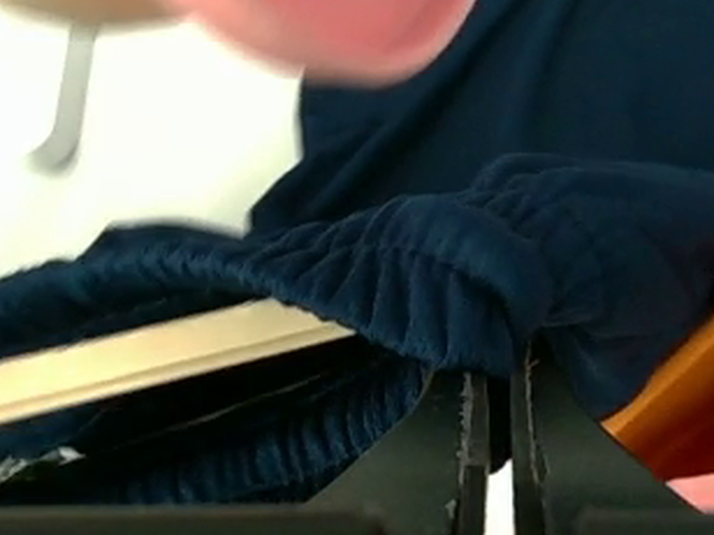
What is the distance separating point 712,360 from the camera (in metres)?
0.234

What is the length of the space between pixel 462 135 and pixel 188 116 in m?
0.188

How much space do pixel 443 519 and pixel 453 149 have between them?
1.254 feet

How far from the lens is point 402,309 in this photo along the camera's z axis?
138 mm

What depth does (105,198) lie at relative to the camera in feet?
1.912

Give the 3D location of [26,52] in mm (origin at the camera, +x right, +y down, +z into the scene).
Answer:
(-215, -144, 639)

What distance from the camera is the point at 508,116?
43.1 centimetres

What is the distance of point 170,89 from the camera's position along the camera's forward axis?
0.569 metres

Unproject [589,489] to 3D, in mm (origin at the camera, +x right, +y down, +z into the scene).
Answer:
(21, 20, 82)

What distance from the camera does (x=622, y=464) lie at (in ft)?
0.290

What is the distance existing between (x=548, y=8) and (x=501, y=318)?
334 millimetres

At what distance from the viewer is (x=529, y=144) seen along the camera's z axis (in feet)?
1.389

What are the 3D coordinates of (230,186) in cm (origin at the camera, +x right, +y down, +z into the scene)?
(-7.0, -4.7, 53.4)

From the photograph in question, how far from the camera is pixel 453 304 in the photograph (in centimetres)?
13.1

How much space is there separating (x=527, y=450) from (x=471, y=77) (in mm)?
377

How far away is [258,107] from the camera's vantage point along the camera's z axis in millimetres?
531

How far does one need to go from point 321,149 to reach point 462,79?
82mm
